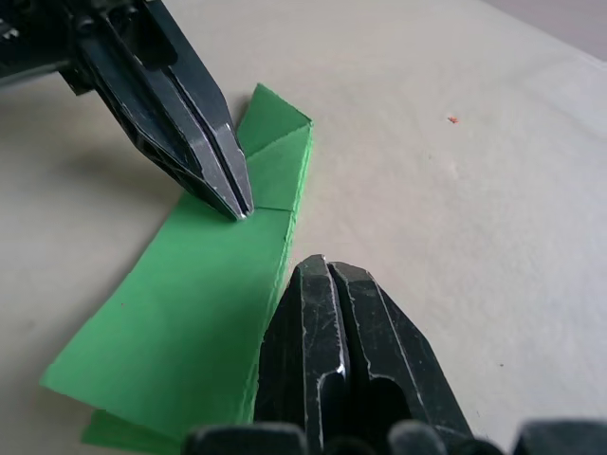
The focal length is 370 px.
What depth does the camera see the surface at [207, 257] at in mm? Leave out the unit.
119

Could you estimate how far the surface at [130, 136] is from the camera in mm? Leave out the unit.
122

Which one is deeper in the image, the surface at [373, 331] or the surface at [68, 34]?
surface at [68, 34]

